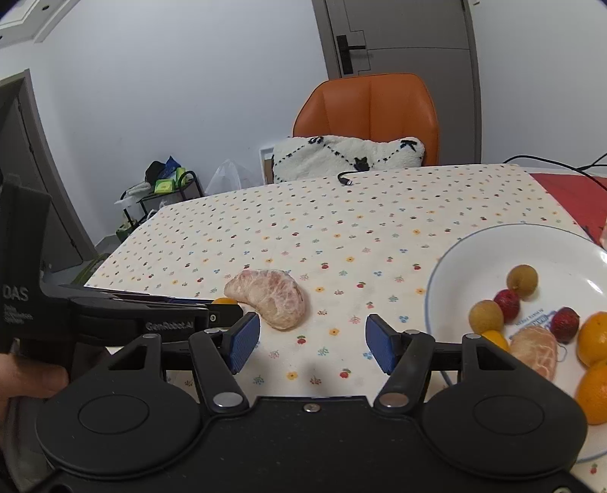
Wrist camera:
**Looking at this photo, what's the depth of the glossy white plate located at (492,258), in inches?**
8.0 in

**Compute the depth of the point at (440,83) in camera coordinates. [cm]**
127.9 cm

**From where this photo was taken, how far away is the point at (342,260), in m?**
0.280 m

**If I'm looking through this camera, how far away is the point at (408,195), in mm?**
366 mm

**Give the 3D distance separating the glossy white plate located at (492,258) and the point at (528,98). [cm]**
116.1 cm

